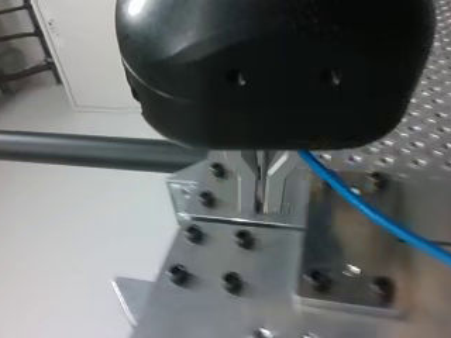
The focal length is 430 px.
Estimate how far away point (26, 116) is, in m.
1.801
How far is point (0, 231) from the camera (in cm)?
130.0
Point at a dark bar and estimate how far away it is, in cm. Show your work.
Location: (97, 151)
Endpoints: (64, 164), (66, 134)
Size in the image = sqrt((66 - 64)^2 + (164 - 134)^2) = 30 px
Real size: about 2.8 cm
Depth = focal length * real size / size in the image = 430 * 2.8 / 30 = 40.1 cm
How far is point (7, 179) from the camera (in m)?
1.492
